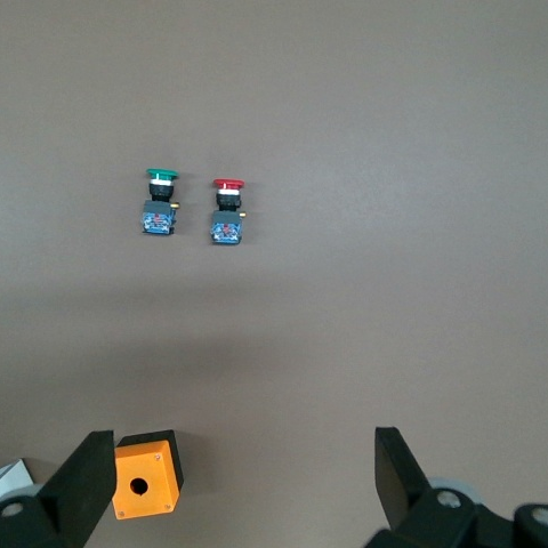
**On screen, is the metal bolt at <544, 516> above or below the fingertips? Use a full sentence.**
The metal bolt at <544, 516> appears below the fingertips in the photo.

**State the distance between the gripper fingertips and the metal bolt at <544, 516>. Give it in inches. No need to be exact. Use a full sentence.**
The gap between the jaw tips and the metal bolt at <544, 516> is about 4in.

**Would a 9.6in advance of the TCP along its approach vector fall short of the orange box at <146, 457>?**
yep

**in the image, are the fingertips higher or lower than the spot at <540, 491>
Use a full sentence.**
The fingertips are higher in the image.

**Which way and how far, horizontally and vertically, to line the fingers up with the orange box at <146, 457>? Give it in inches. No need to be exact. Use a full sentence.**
To point right at the orange box at <146, 457>, I need to shift 6in left and 8in down.

